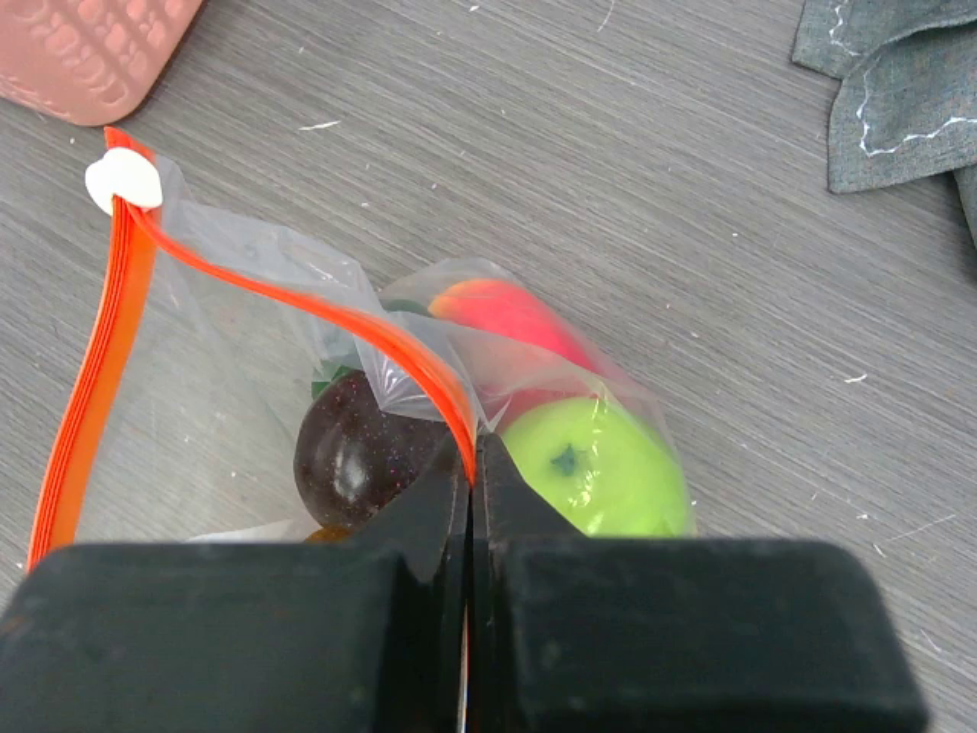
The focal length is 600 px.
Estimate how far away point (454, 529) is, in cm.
8.7
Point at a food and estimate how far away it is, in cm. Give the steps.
Pixel: (361, 454)
Edge pixels: (314, 517), (383, 413)
Span in the image = √((383 - 314)² + (517 - 413)²) = 125 px
Actual span ≈ 4.3 cm
Depth = focal length · actual span / span in the image = 600 · 4.3 / 125 = 20.6 cm
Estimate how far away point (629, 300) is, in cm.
33.4
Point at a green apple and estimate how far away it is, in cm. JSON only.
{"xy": [588, 457], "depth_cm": 20.5}
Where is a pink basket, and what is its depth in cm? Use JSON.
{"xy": [80, 60], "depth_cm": 32.3}
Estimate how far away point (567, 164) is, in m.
0.351
